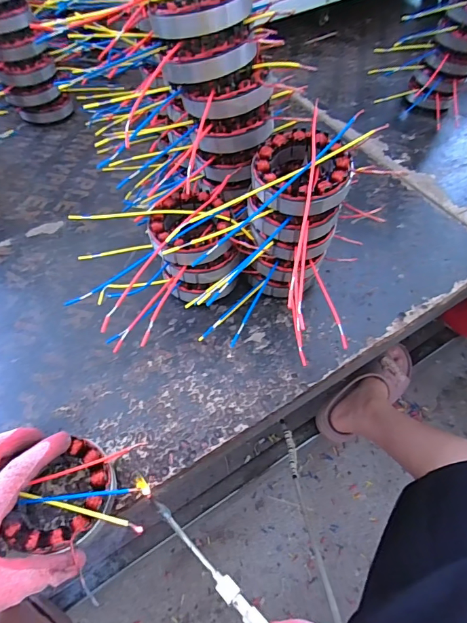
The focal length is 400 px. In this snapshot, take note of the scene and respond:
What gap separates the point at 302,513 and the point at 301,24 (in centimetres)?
107.1

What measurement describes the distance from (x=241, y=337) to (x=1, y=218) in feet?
1.19

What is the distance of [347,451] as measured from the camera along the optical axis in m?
0.90

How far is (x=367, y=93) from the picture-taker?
73.3 cm

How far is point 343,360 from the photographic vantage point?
0.42 m

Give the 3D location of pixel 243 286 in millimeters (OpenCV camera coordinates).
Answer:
(12, -30, 471)

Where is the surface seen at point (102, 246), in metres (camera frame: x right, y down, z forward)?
(-0.167, -0.083, 0.509)

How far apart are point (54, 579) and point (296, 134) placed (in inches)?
16.09

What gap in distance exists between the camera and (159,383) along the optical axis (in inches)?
15.78

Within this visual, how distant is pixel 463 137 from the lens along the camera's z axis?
2.220ft

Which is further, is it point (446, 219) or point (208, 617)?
point (208, 617)

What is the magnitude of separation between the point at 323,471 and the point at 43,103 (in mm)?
872

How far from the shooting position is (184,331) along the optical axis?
17.25 inches

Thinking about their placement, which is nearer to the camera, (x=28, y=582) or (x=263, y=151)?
(x=28, y=582)

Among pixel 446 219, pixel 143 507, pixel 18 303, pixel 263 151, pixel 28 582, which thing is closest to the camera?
pixel 28 582

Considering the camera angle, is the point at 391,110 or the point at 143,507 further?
the point at 143,507

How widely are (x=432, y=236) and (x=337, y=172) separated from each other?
0.838 feet

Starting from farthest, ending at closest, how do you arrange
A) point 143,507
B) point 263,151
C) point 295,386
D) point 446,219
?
point 143,507 > point 446,219 > point 295,386 > point 263,151

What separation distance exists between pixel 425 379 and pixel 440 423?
10.9 centimetres

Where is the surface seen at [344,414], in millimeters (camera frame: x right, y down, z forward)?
(200, 186, 724)

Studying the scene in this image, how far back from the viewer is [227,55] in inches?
13.21

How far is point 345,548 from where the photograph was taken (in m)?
0.80

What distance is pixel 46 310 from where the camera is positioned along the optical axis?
447mm
